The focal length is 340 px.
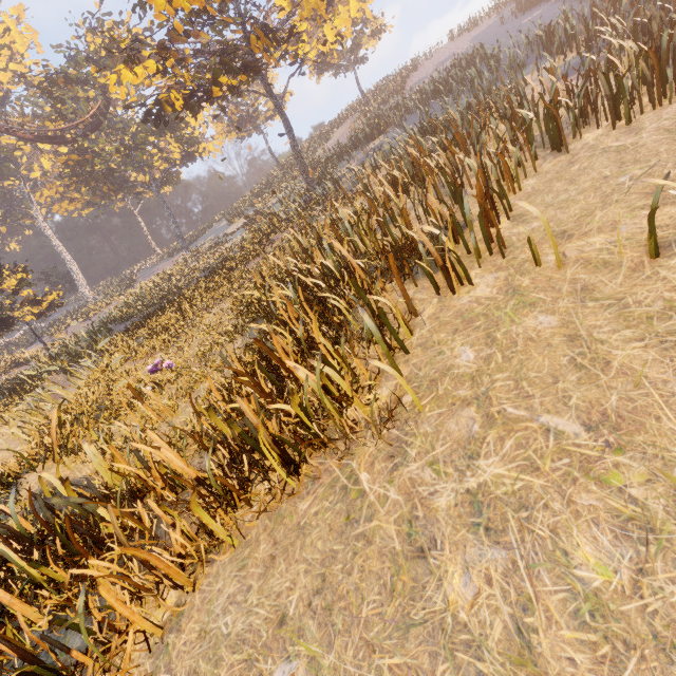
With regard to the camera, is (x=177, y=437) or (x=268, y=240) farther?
(x=268, y=240)

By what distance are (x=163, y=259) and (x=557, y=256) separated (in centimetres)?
5174

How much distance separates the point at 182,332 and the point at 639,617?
13072 mm

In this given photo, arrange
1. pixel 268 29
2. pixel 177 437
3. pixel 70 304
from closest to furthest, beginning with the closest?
pixel 177 437, pixel 268 29, pixel 70 304

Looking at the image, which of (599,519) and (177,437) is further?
(177,437)

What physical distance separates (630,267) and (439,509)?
3.32 m

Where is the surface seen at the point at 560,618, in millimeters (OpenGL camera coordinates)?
(1271, -1603, -1932)

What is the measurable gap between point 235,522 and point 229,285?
36.4ft

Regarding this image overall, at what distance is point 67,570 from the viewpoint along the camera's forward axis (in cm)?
436

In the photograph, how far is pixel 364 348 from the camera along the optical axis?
5.02 m

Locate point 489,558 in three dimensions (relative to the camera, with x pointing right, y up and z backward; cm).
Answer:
(104, -152, -233)

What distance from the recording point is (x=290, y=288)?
684 cm

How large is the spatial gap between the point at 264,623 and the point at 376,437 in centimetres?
188

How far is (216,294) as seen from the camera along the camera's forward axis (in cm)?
1405

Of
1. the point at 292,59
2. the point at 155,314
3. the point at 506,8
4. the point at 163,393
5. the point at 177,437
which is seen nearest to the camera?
the point at 177,437

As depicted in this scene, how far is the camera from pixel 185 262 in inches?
1189

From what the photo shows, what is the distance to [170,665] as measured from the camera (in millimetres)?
2895

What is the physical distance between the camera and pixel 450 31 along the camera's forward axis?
37.5 meters

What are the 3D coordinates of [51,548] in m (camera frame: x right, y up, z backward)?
(-3.90, -2.87, -4.60)

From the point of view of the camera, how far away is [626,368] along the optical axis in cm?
285

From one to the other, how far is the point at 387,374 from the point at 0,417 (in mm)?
19783

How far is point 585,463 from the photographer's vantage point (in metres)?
2.47

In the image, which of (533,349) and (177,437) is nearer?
(533,349)
